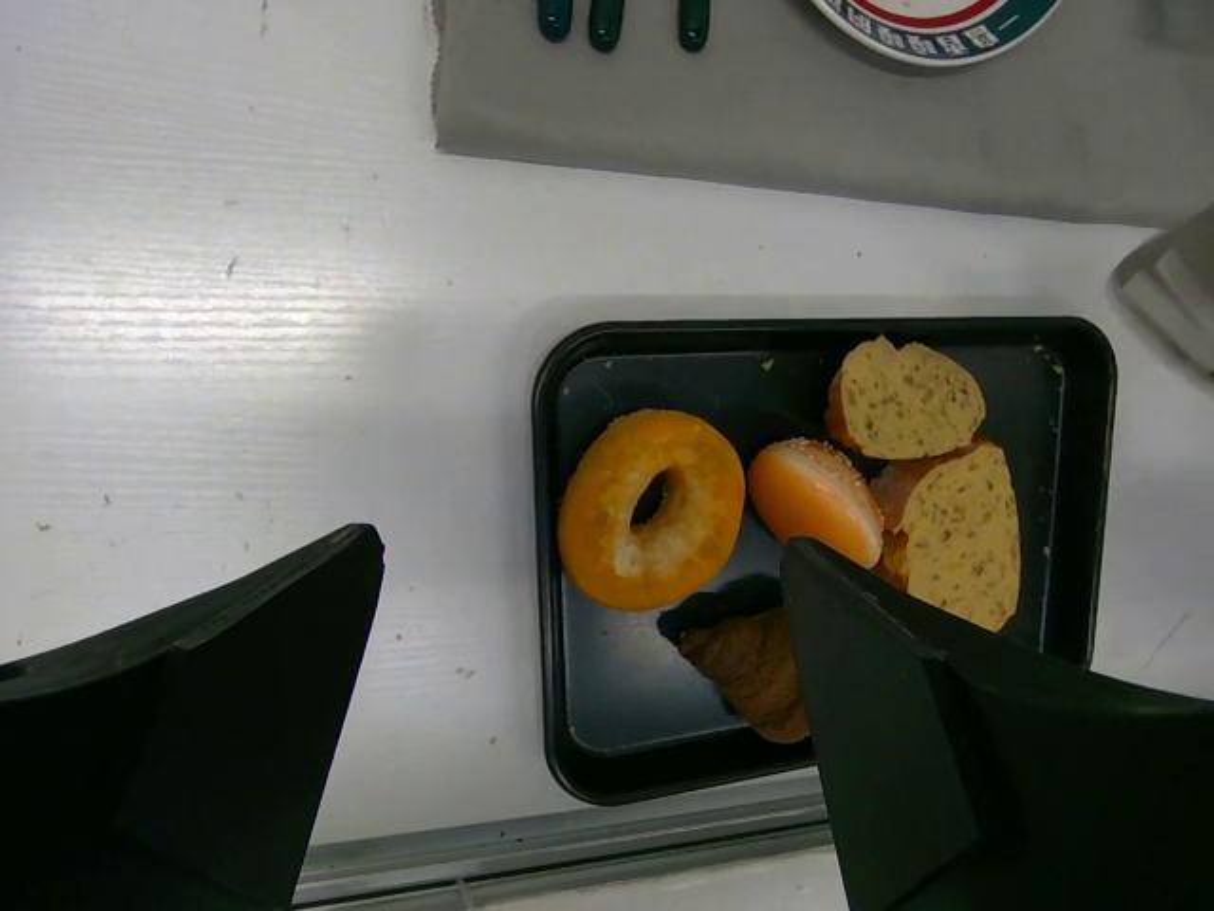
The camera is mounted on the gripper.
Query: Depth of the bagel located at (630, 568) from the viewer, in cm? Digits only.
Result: 34.2
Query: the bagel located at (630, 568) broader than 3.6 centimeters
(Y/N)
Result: Y
